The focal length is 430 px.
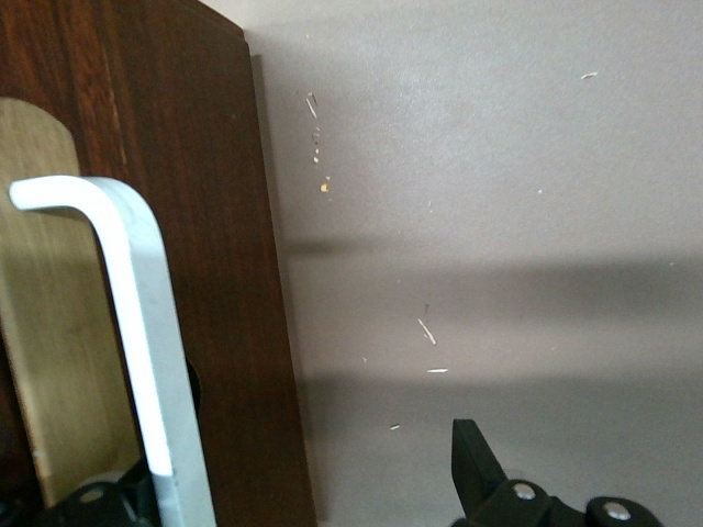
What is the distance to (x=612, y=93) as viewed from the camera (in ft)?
0.635

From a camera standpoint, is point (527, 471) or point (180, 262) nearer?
point (180, 262)

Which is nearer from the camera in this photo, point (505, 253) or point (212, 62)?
point (212, 62)

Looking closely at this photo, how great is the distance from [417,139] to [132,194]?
0.153 metres

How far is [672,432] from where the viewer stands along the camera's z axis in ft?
0.698

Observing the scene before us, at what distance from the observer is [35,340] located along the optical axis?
0.113 m

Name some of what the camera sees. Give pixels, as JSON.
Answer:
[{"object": "handle", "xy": [122, 331]}]

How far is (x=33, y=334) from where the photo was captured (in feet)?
0.371

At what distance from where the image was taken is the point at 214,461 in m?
0.180

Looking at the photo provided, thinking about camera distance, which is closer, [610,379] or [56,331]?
[56,331]

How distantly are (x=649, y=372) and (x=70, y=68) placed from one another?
0.273 m

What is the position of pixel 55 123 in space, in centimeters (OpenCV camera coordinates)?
(-8.7, -4.2, 12.2)

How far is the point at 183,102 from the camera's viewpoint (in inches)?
7.03

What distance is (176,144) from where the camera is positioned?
0.172 meters

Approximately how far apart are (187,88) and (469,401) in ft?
0.704

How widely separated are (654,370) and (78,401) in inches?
9.68

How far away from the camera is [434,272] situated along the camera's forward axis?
23.5 cm

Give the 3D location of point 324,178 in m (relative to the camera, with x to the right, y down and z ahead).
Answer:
(-0.017, -0.051, 0.244)
